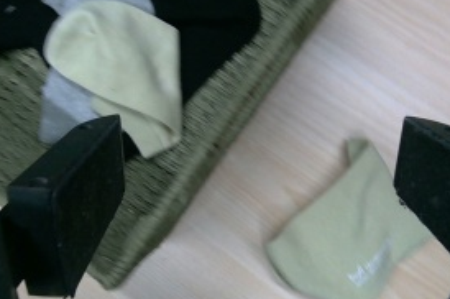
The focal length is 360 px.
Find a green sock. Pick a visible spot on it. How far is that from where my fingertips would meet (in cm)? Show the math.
Where the fingertips would meet: pixel (255, 133), depth ≈ 11.2 cm
Green sock: pixel (348, 243), depth ≈ 27.2 cm
Ahead = object depth − fingertip depth = 27.2 − 11.2 = 16.0 cm
Right of the fingertips ≈ 8.4 cm
Down from the fingertips ≈ 9.4 cm
Straight-line distance = √(ahead² + right² + down²) = √(16.0² + 8.4² + 9.4²) = 20.4 cm
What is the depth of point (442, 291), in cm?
26.4
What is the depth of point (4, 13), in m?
0.302
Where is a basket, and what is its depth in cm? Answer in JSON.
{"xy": [266, 71], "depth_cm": 18.1}
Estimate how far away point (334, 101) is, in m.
0.287
